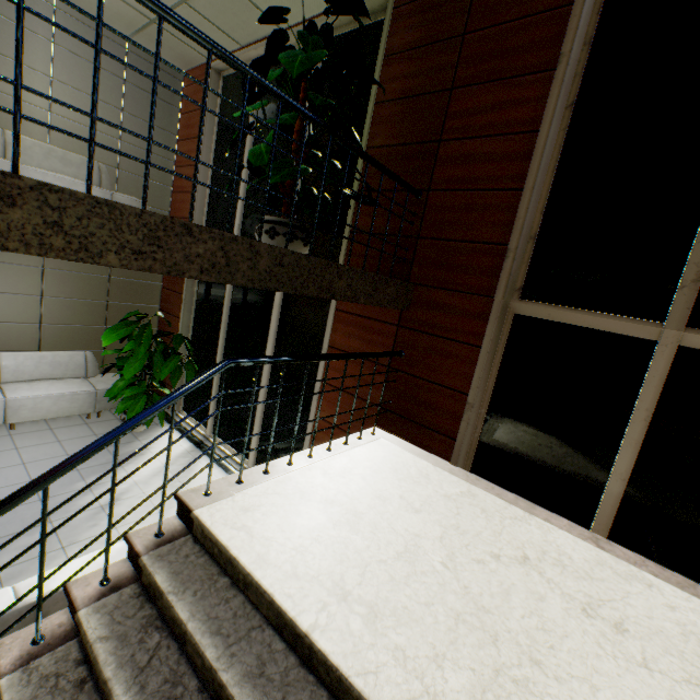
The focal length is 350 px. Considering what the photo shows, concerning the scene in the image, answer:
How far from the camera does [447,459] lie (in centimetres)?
371

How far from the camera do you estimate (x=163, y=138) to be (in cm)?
697

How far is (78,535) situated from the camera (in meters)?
3.98

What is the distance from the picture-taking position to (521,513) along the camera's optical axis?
300 centimetres

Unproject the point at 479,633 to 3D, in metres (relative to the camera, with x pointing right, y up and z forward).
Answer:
(0.66, -1.45, 1.79)

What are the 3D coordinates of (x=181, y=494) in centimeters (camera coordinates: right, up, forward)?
(-114, -98, 237)

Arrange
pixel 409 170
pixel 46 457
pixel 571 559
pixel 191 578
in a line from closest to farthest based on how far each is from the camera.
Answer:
1. pixel 191 578
2. pixel 571 559
3. pixel 409 170
4. pixel 46 457

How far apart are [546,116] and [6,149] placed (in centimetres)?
727

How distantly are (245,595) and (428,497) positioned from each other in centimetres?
161

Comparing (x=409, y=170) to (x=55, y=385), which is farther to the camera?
(x=55, y=385)

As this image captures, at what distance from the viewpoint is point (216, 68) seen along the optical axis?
633cm

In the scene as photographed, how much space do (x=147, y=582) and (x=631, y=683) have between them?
259cm

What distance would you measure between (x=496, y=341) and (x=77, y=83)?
305 inches

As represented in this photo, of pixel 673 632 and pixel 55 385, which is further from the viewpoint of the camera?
pixel 55 385

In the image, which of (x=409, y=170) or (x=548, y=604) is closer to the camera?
(x=548, y=604)

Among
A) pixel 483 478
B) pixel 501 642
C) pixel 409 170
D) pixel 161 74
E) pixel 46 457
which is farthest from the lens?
pixel 161 74

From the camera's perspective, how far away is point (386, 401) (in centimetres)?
406

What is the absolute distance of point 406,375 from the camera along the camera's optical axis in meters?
4.00

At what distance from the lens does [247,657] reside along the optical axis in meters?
1.63

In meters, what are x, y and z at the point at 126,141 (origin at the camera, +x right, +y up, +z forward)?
(-4.17, 3.88, 6.52)

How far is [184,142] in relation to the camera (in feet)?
23.0

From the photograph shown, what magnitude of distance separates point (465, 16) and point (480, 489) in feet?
15.3

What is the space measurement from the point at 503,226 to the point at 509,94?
4.02 ft
